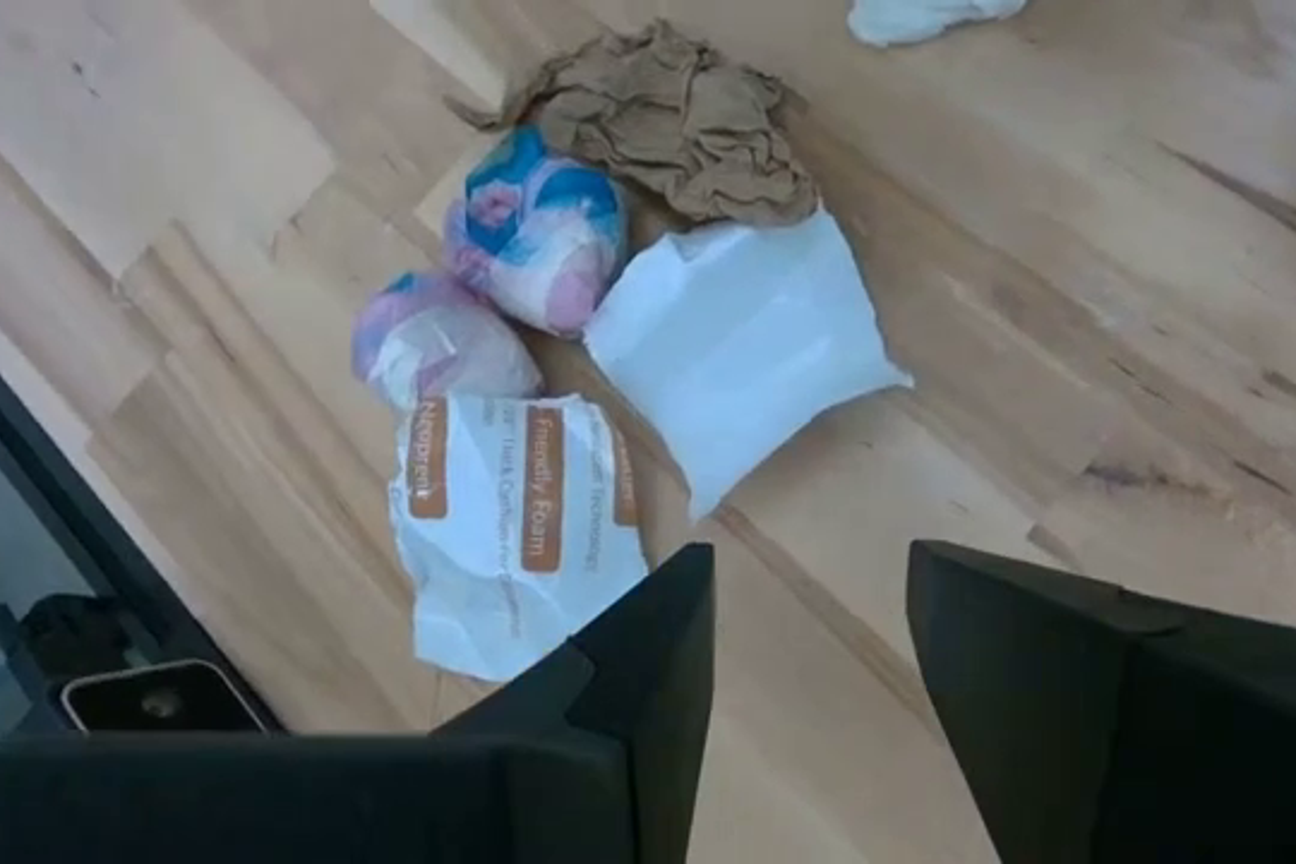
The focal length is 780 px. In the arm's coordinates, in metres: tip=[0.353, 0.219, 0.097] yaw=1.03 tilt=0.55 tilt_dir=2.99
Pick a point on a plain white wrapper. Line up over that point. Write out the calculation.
Plain white wrapper: at (740, 344)
Where the gripper would land: (865, 561)
Error right in the picture ≈ -0.032 m
Error up in the picture ≈ 0.060 m
Picture right, in the arm's axes = (cos(yaw), sin(yaw)) = (cos(1.03), sin(1.03)) = (0.515, 0.857)
Picture up, in the arm's axes = (-sin(yaw), cos(yaw)) = (-0.857, 0.515)
Move = error right × picture right + error up × picture up = -0.032 × (0.515, 0.857) + 0.060 × (-0.857, 0.515) = (-0.068, 0.003) m
New position = tip + move = (0.353, 0.219) + (-0.068, 0.003) = (0.285, 0.222) m
Distance to move = √((-0.068)² + 0.003²) = 0.068 m
Lined up before the move (within 0.02 m)? 0.068 ≥ 0.02, so no
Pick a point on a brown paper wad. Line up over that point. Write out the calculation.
Brown paper wad: at (675, 118)
Where the gripper would land: (865, 561)
Error right in the picture ≈ -0.052 m
Error up in the picture ≈ 0.130 m
Picture right, in the arm's axes = (cos(yaw), sin(yaw)) = (cos(1.03), sin(1.03)) = (0.515, 0.857)
Picture up, in the arm's axes = (-sin(yaw), cos(yaw)) = (-0.857, 0.515)
Move = error right × picture right + error up × picture up = -0.052 × (0.515, 0.857) + 0.130 × (-0.857, 0.515) = (-0.138, 0.022) m
New position = tip + move = (0.353, 0.219) + (-0.138, 0.022) = (0.215, 0.241) m
Distance to move = √((-0.138)² + 0.022²) = 0.140 m
Lined up before the move (within 0.02 m)? 0.140 ≥ 0.02, so no
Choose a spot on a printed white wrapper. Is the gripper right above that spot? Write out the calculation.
Printed white wrapper: at (517, 522)
Where the gripper would land: (865, 561)
Error right in the picture ≈ -0.087 m
Error up in the picture ≈ 0.011 m
Picture right, in the arm's axes = (cos(yaw), sin(yaw)) = (cos(1.03), sin(1.03)) = (0.515, 0.857)
Picture up, in the arm's axes = (-sin(yaw), cos(yaw)) = (-0.857, 0.515)
Move = error right × picture right + error up × picture up = -0.087 × (0.515, 0.857) + 0.011 × (-0.857, 0.515) = (-0.054, -0.069) m
New position = tip + move = (0.353, 0.219) + (-0.054, -0.069) = (0.299, 0.150) m
Distance to move = √((-0.054)² + (-0.069)²) = 0.088 m
Lined up (within 0.02 m)? 0.088 ≥ 0.02, so no
